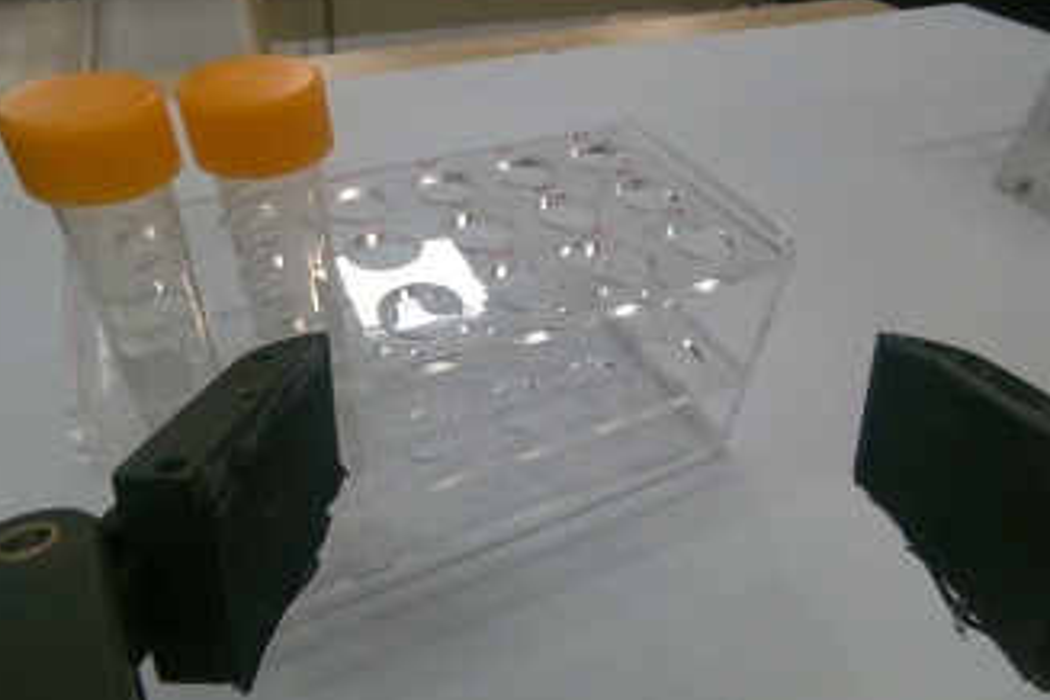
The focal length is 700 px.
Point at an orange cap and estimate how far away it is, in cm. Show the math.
Pixel: (248, 97)
Edges: (187, 130), (326, 102)
Apparent size = √((326 − 187)² + (130 − 102)²) = 142 px
Real size ≈ 2.0 cm
Depth = focal length × real size / apparent size = 700 × 2.0 / 142 = 9.9 cm
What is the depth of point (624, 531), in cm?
19.1
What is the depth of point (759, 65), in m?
0.47
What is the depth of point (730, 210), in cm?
17.8
